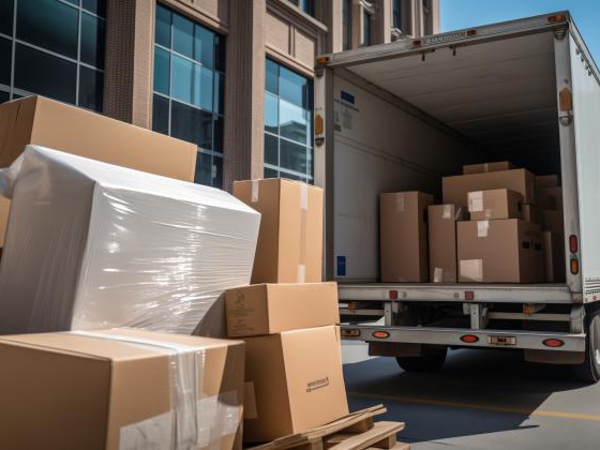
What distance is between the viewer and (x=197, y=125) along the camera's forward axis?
15017 millimetres

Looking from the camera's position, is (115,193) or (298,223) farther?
(298,223)

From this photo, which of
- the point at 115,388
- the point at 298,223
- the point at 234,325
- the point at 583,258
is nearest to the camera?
the point at 115,388

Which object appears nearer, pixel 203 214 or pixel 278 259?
pixel 203 214

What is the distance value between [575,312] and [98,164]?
11.7ft

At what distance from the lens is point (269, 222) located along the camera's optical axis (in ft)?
12.1

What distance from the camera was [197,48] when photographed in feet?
49.4

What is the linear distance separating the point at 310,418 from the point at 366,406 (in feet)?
7.70

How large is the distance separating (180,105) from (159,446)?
42.5ft

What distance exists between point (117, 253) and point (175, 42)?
12.7m

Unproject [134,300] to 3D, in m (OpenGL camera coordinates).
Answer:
(-0.72, -0.33, -2.70)

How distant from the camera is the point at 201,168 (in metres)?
15.1

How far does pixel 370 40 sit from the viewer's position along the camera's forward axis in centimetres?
2309

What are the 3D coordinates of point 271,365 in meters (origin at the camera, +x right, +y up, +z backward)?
(-0.14, -0.68, -2.95)

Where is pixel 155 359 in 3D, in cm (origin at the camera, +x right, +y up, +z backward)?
(-50, -47, -216)

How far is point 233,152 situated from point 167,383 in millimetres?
13804

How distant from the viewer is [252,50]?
1580 centimetres

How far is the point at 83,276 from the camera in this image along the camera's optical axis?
8.12 feet

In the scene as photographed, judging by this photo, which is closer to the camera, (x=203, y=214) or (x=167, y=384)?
(x=167, y=384)

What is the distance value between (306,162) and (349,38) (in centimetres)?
583

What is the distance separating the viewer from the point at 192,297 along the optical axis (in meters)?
2.98

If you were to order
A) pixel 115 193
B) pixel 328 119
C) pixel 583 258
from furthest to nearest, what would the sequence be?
pixel 328 119, pixel 583 258, pixel 115 193

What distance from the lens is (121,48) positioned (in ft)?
41.7
